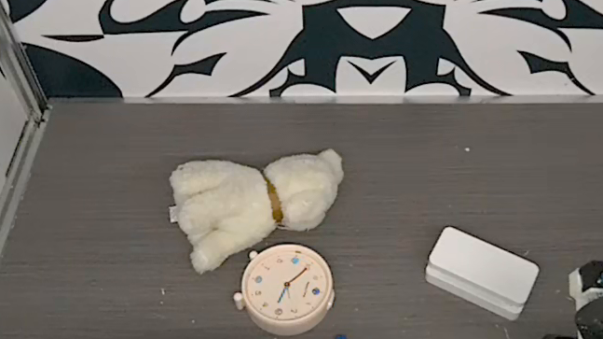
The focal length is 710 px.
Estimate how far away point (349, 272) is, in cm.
101.4
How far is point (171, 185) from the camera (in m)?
0.97
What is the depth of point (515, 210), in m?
1.11
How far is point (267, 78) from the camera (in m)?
1.24
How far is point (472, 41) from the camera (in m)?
1.19
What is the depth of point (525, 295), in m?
0.95
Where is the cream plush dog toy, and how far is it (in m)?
(222, 207), 0.965 m
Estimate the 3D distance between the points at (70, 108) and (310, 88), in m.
0.42
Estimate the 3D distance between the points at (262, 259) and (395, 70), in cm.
42.9
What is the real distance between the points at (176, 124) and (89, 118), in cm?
14.8
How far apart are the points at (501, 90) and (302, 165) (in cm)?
45.1
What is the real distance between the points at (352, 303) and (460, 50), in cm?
48.4
